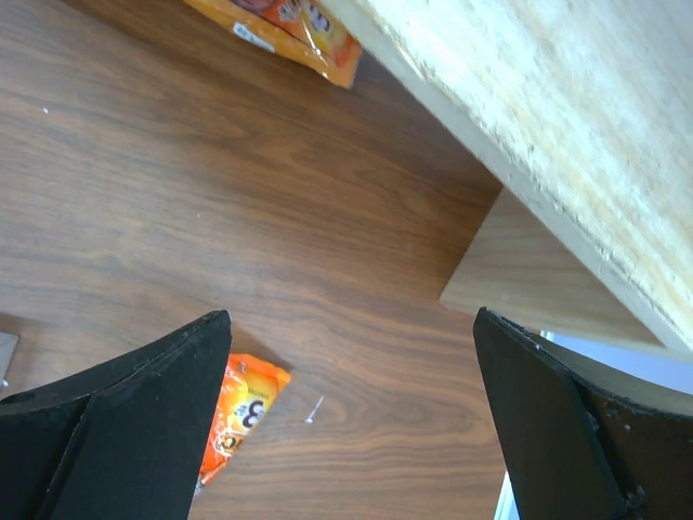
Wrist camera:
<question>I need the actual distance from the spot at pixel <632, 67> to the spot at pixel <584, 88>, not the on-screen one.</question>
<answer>30mm.</answer>
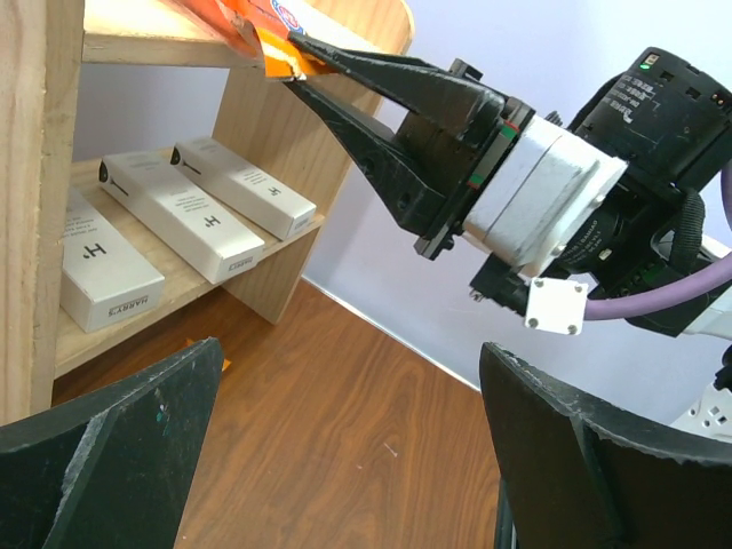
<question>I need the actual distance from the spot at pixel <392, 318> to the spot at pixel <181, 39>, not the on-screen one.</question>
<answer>705mm.</answer>
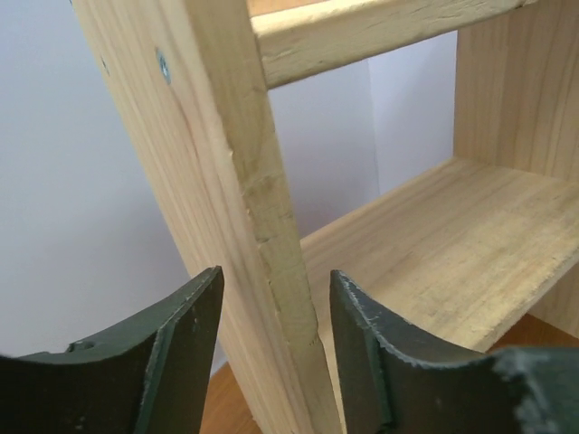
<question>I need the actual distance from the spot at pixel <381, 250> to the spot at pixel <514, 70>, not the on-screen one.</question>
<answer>220mm.</answer>
